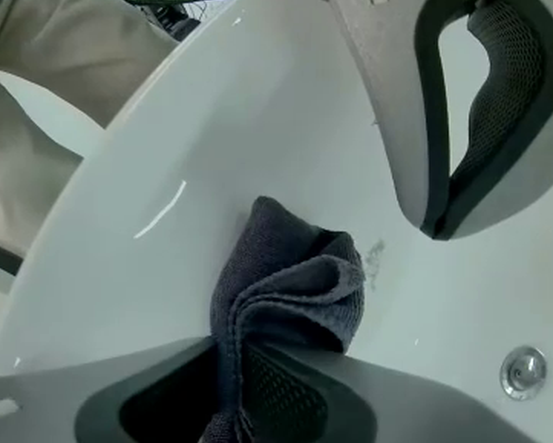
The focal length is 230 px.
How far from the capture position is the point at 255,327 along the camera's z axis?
0.100m

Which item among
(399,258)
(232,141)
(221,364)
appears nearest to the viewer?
(221,364)

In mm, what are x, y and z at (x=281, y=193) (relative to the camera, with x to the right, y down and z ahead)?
(3, -17, 142)

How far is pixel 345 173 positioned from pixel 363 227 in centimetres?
4.3

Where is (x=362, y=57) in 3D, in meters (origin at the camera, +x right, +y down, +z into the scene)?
(0.030, -0.054, 0.068)

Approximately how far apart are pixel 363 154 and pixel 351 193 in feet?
0.115

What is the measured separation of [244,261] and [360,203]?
0.348ft

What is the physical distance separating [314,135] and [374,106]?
0.082 m

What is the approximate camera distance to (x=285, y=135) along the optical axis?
0.473 ft

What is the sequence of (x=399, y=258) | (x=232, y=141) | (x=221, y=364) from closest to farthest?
(x=221, y=364) < (x=232, y=141) < (x=399, y=258)

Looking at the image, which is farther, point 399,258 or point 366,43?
point 399,258

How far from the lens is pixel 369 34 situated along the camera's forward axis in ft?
0.206

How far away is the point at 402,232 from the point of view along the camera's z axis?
19.4cm

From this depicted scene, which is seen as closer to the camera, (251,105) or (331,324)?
(331,324)

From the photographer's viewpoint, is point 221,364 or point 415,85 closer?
point 415,85

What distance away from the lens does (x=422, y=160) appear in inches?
2.88

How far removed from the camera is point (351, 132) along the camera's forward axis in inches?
6.69

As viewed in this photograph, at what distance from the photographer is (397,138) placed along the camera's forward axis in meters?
0.075

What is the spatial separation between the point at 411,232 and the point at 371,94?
0.536 feet

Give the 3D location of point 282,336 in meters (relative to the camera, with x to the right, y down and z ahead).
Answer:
(0.004, 0.052, 0.099)

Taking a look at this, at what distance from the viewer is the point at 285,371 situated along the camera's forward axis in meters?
0.068

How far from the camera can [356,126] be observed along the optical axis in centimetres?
17.3

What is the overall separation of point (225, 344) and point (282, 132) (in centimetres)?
12.5
